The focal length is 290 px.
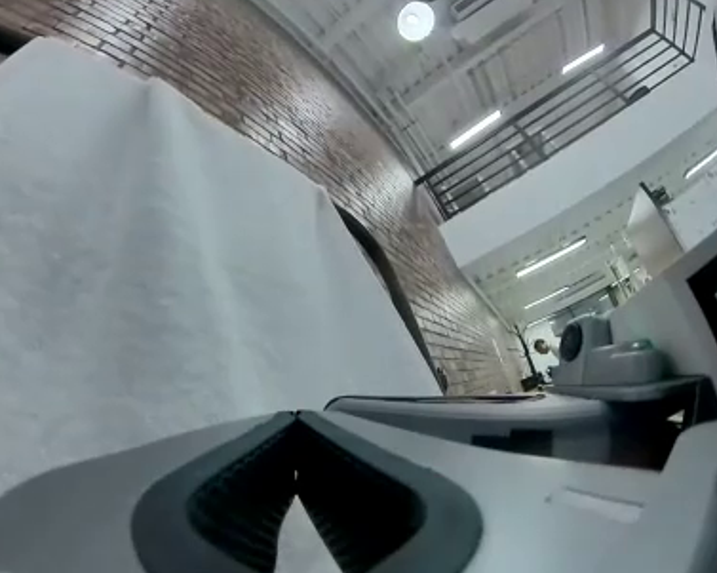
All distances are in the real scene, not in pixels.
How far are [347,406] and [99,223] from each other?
154 mm

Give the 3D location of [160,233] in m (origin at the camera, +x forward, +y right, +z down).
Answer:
(0.138, -0.112, -0.031)

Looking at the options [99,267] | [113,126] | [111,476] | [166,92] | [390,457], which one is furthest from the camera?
[166,92]

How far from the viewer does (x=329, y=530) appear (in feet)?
0.284

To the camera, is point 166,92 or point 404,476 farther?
point 166,92

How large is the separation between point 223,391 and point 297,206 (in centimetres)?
22.1

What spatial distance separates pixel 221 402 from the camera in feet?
0.427

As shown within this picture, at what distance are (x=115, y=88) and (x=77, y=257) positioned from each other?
163 millimetres

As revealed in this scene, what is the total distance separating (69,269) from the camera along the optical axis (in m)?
0.087

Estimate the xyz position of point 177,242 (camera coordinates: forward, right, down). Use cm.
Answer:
(14.6, -10.6, -2.6)

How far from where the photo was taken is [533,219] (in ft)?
11.147

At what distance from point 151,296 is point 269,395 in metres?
0.089

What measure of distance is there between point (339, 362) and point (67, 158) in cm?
23.9

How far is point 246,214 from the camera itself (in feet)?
0.716

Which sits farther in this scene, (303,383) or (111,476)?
(303,383)

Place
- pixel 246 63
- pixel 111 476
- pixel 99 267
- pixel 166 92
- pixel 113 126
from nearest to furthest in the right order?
1. pixel 111 476
2. pixel 99 267
3. pixel 113 126
4. pixel 166 92
5. pixel 246 63

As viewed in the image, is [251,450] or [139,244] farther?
[139,244]

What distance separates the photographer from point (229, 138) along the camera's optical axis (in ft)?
0.813

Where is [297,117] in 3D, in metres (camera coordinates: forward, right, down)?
(1.212, -0.261, -0.804)

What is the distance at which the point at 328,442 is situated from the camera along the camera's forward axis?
85mm

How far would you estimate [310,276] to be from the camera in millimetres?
258

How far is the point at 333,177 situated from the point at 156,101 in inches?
42.32

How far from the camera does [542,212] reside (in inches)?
131.88
